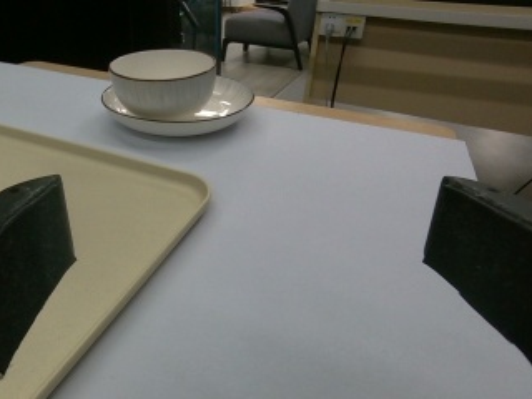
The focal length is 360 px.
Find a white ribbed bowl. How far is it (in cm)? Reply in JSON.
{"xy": [173, 82], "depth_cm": 34.4}
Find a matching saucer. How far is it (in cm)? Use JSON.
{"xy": [230, 100], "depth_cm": 44.0}
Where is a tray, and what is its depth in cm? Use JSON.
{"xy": [137, 201], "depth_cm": 29.1}
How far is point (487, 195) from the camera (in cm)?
7.9
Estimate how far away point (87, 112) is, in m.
0.460
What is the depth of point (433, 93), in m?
1.375
